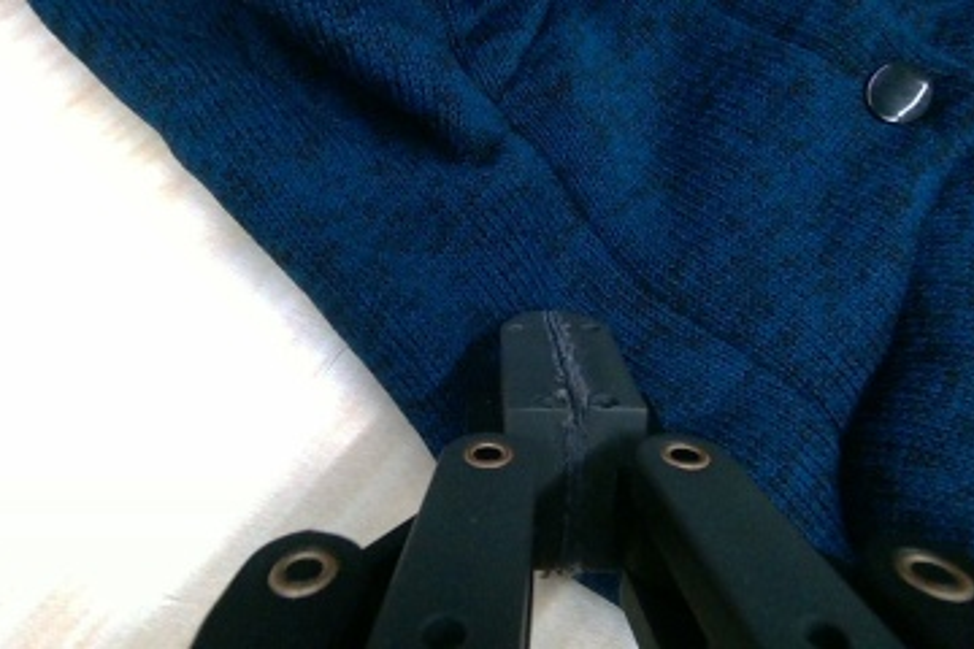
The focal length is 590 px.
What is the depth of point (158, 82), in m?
0.12
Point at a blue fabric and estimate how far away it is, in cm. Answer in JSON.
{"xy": [615, 160], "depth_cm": 12.1}
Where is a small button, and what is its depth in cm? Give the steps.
Position in the image: (896, 93)
Edges: (867, 93), (932, 93)
Apparent size = 932 − 867 = 65 px
Actual size ≈ 1.4 cm
Distance from the camera = focal length × actual size ÷ apparent size = 590 × 1.4 ÷ 65 = 12.7 cm
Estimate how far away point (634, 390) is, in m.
0.08
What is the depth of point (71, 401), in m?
0.11
